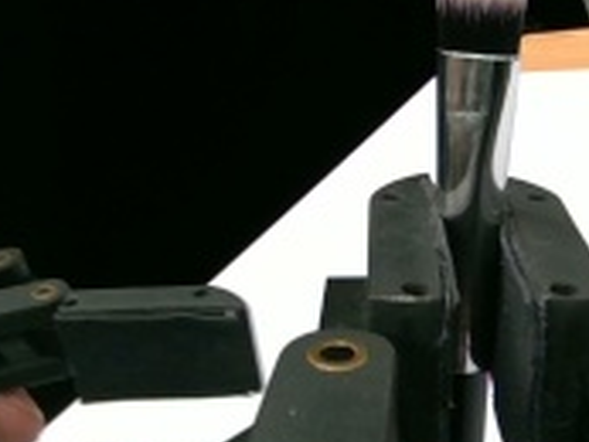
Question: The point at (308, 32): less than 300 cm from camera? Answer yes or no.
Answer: yes

